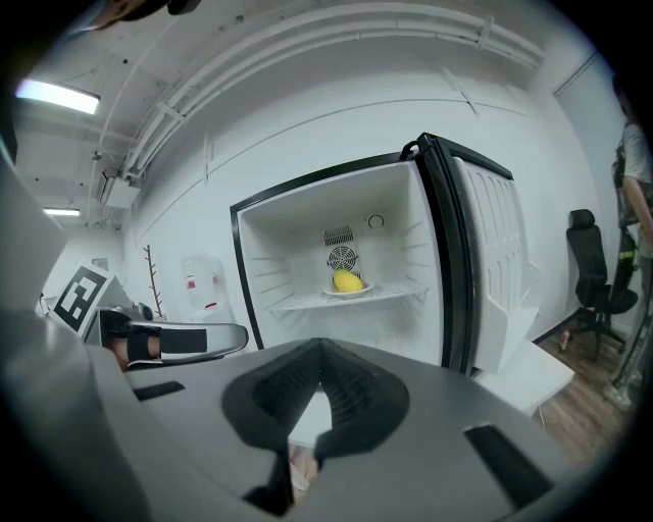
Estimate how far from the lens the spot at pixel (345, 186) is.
28.2 cm
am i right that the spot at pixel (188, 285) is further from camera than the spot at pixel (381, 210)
Yep
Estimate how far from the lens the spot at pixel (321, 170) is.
26.1 cm
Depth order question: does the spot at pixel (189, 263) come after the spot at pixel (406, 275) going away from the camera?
Yep
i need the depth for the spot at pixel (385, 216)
42.7 cm
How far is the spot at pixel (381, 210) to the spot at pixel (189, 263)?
138.0 cm
